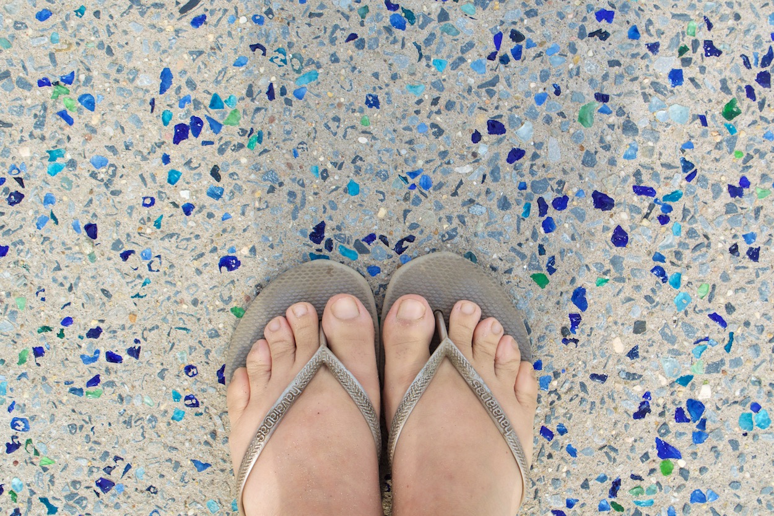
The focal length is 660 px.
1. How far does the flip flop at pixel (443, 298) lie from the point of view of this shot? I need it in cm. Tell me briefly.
The distance between the lens and the flip flop at pixel (443, 298) is 43.7 centimetres.
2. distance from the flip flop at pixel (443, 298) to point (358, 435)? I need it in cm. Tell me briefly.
The distance separating the flip flop at pixel (443, 298) and point (358, 435) is roughly 10.4 centimetres.
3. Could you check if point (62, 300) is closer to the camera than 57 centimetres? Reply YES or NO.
YES
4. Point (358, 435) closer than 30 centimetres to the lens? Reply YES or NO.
NO
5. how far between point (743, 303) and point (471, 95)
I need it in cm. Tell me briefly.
The segment joining point (743, 303) and point (471, 95) has a length of 22.6 centimetres.
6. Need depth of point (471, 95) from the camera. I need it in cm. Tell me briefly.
Point (471, 95) appears at a camera distance of 42.8 centimetres.
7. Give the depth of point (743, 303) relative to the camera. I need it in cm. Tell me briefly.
Along the camera's viewing axis, point (743, 303) is 43.6 centimetres out.
